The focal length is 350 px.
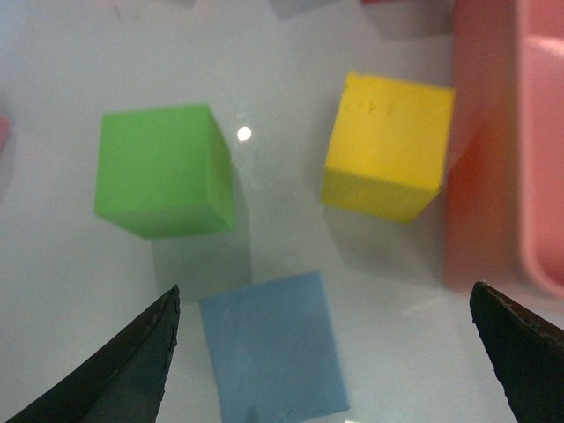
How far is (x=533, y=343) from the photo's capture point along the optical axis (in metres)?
0.077

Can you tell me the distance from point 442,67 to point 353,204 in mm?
140

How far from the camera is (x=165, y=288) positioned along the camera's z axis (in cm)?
23.5

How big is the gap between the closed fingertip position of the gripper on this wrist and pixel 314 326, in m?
0.065

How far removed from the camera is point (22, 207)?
261mm

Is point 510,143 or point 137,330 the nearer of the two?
point 137,330

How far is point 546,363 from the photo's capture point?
0.074m

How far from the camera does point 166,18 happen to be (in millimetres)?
304

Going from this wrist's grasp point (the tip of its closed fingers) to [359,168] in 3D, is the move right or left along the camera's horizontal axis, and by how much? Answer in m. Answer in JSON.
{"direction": "right", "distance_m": 0.032}

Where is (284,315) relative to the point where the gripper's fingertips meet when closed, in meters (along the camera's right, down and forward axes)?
(-0.007, 0.023, 0.060)

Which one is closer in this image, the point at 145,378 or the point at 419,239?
the point at 145,378

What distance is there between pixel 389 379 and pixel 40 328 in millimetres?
230

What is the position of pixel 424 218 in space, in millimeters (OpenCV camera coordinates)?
(96, 2, 236)

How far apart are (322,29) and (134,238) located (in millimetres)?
224

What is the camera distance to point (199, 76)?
28.4cm

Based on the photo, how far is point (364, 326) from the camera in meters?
0.220

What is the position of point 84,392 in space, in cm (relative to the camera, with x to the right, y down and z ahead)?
(-3.6, 3.3, 6.4)

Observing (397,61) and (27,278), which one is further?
(397,61)

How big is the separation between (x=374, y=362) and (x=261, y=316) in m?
0.096

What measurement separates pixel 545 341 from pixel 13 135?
0.352 metres

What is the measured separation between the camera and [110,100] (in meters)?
0.281

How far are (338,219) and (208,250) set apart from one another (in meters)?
0.092

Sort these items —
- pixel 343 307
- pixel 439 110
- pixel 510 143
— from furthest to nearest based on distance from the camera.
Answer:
1. pixel 343 307
2. pixel 439 110
3. pixel 510 143

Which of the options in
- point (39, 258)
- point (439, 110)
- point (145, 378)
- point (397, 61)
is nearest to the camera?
point (145, 378)

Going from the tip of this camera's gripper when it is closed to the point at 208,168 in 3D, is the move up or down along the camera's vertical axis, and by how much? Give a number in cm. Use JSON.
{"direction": "up", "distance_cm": 4.8}

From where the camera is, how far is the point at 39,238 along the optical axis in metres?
0.252

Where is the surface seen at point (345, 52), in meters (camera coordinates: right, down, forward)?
(0.050, -0.132, 0.282)
